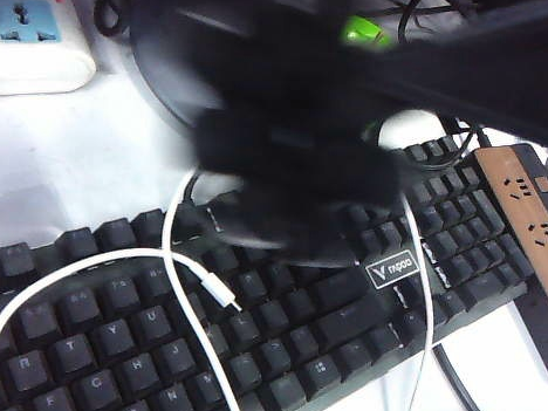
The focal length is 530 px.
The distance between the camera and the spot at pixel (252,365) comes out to 0.264 meters.
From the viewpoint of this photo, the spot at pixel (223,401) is 0.251 meters away.
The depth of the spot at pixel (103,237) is 0.263 meters.
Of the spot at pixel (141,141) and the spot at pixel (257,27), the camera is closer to the spot at pixel (257,27).
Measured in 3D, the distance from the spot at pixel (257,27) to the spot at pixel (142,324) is 0.154 meters.
